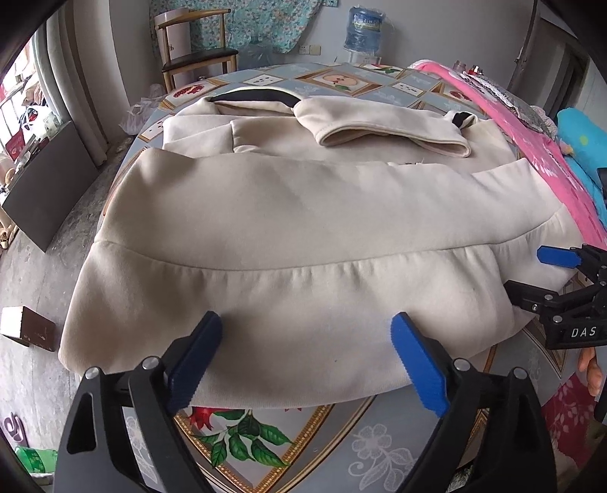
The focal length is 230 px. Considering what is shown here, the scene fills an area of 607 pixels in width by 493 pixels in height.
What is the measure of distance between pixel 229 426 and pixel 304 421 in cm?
4.0

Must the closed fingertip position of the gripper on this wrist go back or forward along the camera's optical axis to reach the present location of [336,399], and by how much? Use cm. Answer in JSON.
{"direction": "back", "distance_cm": 3.0}

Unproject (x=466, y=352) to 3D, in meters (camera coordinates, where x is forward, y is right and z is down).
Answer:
(0.098, 0.090, 0.054)

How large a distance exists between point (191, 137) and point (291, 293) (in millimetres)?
173

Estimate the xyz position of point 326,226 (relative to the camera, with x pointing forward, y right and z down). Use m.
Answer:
(0.133, 0.013, -0.017)

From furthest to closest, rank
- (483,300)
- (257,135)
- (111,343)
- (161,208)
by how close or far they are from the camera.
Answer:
(257,135) > (161,208) > (483,300) > (111,343)

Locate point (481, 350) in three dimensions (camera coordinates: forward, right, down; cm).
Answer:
(9.9, 10.4, 5.6)

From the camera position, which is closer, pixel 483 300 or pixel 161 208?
pixel 483 300

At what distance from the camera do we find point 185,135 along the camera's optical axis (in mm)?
200

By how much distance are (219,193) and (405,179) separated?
12.9 centimetres

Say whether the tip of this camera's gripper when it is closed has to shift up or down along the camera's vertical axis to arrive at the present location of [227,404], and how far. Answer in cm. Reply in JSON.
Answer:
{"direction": "down", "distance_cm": 3.9}

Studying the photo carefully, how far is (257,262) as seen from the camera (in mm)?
124

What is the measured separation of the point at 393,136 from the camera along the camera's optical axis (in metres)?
0.209

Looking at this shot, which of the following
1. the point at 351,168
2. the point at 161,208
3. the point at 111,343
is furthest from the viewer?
the point at 351,168

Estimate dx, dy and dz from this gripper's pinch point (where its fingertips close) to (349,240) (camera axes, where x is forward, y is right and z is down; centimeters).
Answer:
(0.0, 2.6, -4.3)

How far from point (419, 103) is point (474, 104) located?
0.611 feet

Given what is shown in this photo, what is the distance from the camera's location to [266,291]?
11.9cm

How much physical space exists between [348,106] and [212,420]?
27.6 cm

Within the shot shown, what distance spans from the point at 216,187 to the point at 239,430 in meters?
0.145

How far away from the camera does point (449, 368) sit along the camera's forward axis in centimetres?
6.6

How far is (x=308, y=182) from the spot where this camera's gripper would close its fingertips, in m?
0.087

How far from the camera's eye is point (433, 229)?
13.5cm

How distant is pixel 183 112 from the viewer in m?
0.214

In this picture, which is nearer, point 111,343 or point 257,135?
point 111,343

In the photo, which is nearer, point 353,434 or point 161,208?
point 353,434

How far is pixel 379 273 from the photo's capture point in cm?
12.2

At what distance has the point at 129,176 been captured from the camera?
0.409ft
